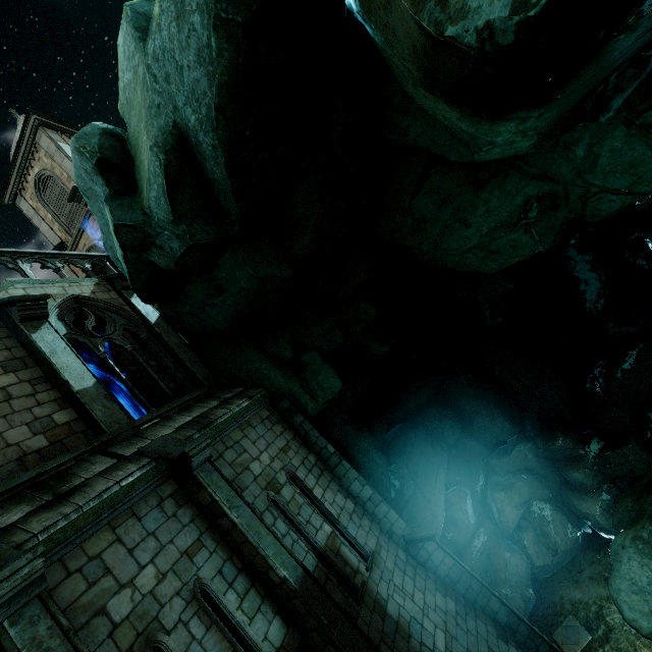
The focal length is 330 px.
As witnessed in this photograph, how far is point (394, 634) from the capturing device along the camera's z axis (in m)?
7.35

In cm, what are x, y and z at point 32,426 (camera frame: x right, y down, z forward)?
(-608, 208, 675)

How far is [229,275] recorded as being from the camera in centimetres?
781

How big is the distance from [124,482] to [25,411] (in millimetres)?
3016

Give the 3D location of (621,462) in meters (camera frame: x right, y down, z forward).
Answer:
(12.41, 5.70, 13.67)

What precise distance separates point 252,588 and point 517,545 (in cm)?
1431

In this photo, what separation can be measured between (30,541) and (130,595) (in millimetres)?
1671

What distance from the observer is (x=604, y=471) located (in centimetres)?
1415

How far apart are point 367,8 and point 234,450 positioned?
28.2 feet

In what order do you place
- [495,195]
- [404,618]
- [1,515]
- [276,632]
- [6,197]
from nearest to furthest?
[1,515]
[276,632]
[495,195]
[404,618]
[6,197]

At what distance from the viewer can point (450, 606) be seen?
879 cm

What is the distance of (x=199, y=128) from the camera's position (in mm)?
5461

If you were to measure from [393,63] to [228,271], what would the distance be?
5.14 meters

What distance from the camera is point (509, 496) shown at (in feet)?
49.7

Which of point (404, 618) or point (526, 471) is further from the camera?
point (526, 471)

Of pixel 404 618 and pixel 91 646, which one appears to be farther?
pixel 404 618

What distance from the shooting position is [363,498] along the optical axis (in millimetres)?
9797

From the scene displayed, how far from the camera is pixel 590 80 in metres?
3.59

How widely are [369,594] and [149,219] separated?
989cm

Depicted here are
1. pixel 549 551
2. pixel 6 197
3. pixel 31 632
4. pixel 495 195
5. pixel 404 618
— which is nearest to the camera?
pixel 31 632

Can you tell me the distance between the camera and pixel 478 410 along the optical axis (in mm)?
16453

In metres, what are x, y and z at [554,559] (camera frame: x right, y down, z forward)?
(9.94, 10.16, 14.16)

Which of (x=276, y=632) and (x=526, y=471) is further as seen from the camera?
(x=526, y=471)
